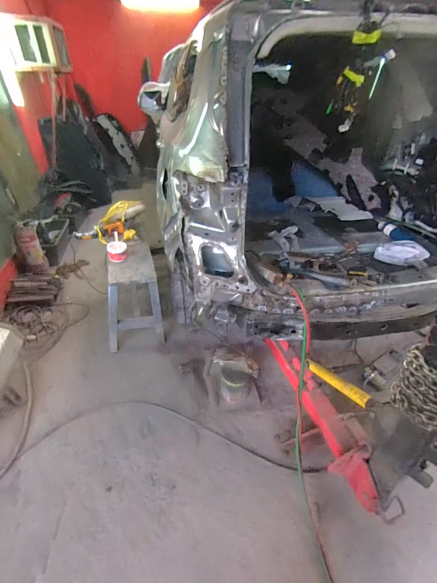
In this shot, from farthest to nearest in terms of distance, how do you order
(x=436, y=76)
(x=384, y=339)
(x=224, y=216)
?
(x=384, y=339), (x=436, y=76), (x=224, y=216)

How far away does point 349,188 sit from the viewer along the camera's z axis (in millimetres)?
1883

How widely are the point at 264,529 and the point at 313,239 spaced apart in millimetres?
1428

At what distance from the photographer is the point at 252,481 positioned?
129.4cm

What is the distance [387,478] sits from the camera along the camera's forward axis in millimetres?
1026

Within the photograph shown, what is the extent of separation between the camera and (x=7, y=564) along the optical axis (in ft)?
3.475

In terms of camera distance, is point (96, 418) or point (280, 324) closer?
point (280, 324)

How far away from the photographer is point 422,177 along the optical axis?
1620 mm

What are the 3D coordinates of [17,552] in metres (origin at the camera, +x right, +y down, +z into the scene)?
(-0.783, 1.014, 1.086)

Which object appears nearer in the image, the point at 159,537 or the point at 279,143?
the point at 159,537

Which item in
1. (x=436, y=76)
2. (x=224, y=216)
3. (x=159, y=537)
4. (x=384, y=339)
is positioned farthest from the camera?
(x=384, y=339)

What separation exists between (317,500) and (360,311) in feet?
2.937

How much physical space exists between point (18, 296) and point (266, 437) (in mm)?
1909

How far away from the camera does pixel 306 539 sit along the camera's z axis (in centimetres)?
111.8

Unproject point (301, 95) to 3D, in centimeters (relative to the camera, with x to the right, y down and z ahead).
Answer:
(61.0, -143.8, 205.4)

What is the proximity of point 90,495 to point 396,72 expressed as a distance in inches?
107.49

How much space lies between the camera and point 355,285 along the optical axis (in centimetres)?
107.1

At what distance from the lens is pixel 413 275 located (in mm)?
1209

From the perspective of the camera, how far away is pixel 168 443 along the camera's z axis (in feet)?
4.590

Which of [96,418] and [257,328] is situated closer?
[257,328]

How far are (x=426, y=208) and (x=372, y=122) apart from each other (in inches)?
28.08

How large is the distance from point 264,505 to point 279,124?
2270 mm

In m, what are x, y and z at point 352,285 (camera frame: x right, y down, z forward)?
(0.516, -0.023, 1.078)
